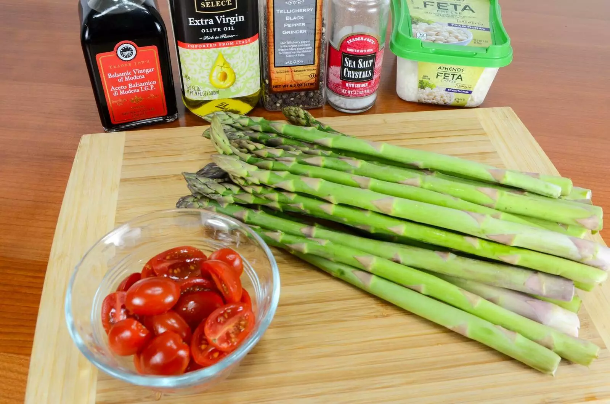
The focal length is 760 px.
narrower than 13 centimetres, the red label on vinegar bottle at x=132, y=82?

Yes.

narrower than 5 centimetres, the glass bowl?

No.

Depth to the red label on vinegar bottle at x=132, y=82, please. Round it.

About 49 centimetres.

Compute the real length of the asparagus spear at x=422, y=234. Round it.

About 22 centimetres.

